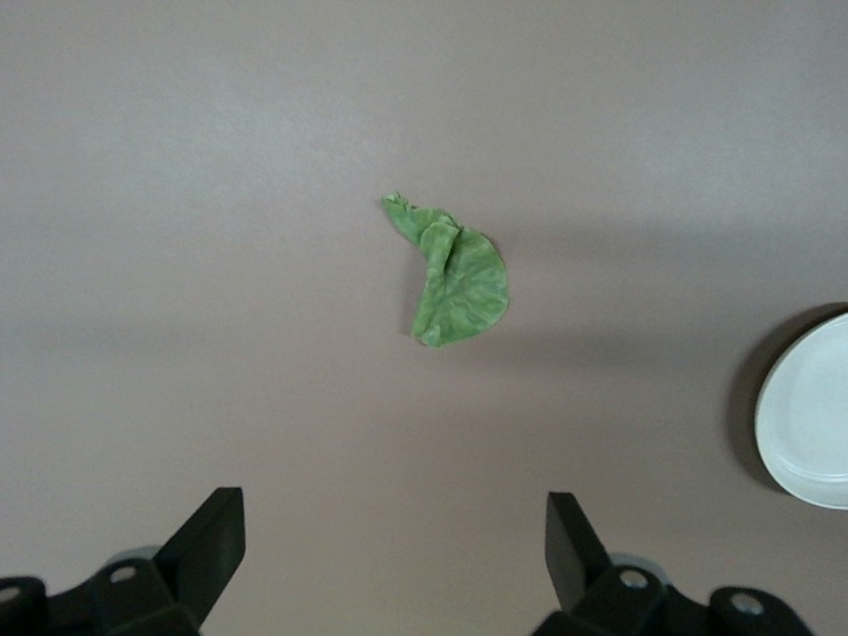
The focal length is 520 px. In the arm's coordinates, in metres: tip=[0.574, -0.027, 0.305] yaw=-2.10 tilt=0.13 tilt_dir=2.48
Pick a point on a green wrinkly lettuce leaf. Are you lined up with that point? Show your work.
Green wrinkly lettuce leaf: pixel (464, 301)
Spot straight below the gripper: (422, 321)
Offset right in the picture ≈ 0.038 m
Offset up in the picture ≈ 0.016 m
Picture right, in the arm's axes = (cos(yaw), sin(yaw)) = (cos(-2.10), sin(-2.10)) = (-0.505, -0.863)
Picture up, in the arm's axes = (-sin(yaw), cos(yaw)) = (0.863, -0.505)
Move = offset right × picture right + offset up × picture up = 0.038 × (-0.505, -0.863) + 0.016 × (0.863, -0.505) = (-0.005, -0.041) m
Goal = tip + move = (0.574, -0.027) + (-0.005, -0.041) = (0.569, -0.068) m
Distance to move = √((-0.005)² + (-0.041)²) = 0.041 m
Lined up (within 0.02 m)? 0.041 ≥ 0.02, so no
